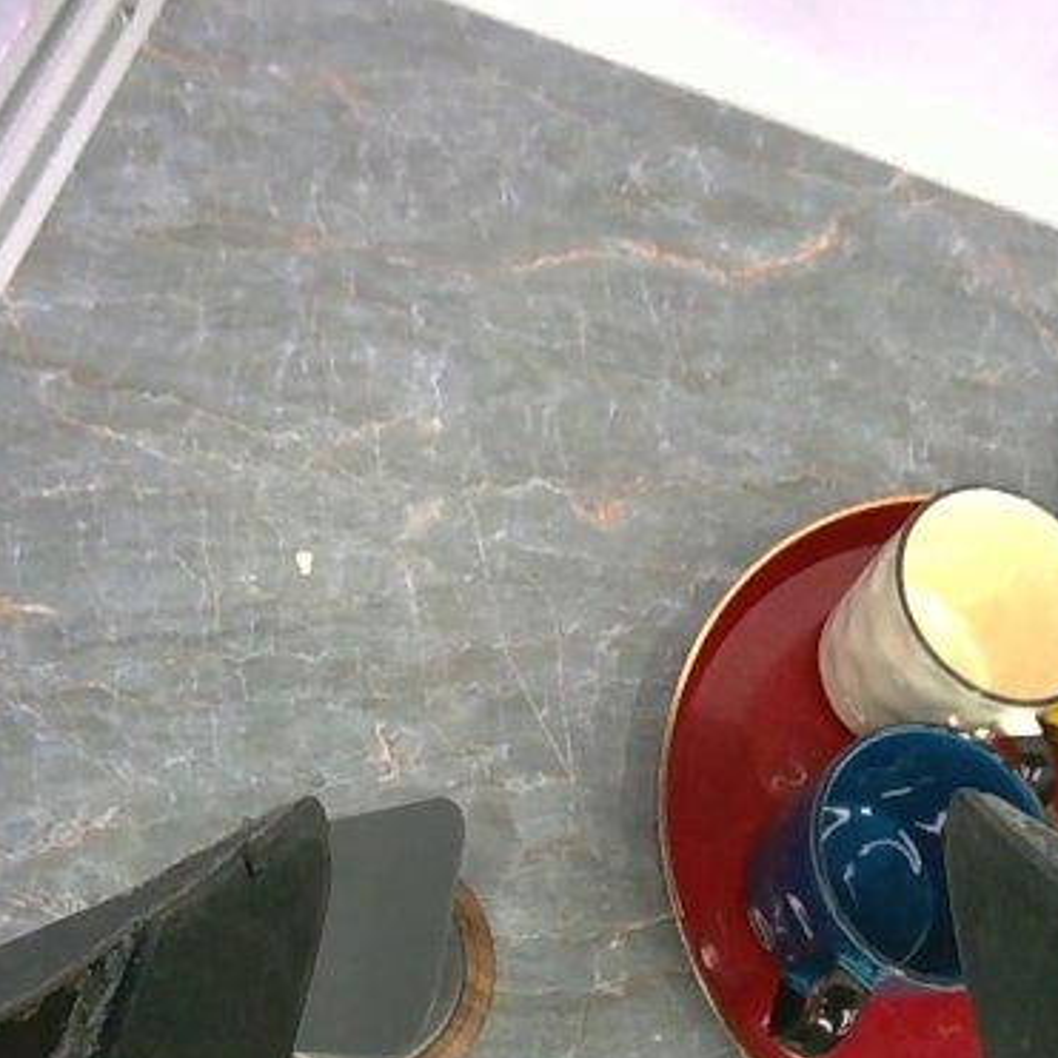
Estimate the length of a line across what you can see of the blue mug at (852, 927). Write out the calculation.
Physical size ≈ 12.1 cm
Endpoints: (792, 1055), (946, 731)
Size in pixels = √((946 − 792)² + (1055 − 731)²) = 359 px
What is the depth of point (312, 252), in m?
0.493
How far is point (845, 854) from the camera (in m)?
0.433
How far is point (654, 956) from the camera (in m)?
0.421
